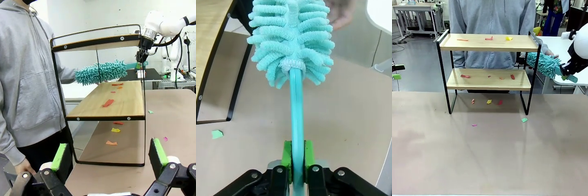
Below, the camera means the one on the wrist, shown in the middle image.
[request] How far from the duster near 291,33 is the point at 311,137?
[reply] 27.9 centimeters.
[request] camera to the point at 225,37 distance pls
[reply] 37.0 centimeters.
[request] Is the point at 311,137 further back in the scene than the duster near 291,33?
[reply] Yes.
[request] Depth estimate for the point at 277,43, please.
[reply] 11.9 centimeters.
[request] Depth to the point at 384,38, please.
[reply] 130.1 centimeters.
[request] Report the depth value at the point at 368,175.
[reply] 36.2 centimeters.
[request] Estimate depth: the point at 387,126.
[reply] 37.2 centimeters.
